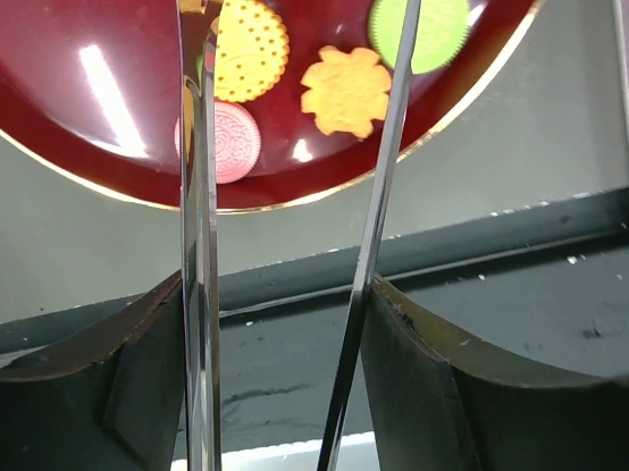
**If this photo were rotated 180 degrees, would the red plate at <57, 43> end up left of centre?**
no

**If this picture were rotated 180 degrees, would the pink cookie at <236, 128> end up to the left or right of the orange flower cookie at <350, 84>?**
right

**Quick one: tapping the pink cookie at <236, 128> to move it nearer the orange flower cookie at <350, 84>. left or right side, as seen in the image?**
left

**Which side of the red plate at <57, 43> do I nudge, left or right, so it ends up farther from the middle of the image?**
right

